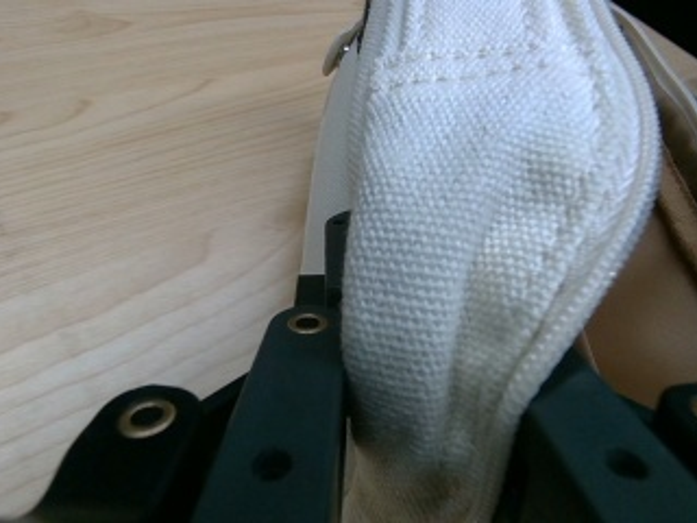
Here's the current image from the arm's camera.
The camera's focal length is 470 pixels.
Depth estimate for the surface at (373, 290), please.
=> Around 0.069 m
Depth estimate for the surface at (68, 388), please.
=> Around 0.147 m
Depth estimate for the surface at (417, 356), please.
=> Around 0.067 m
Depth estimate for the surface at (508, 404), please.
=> Around 0.064 m
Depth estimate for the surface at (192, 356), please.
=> Around 0.164 m
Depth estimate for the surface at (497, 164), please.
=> Around 0.068 m
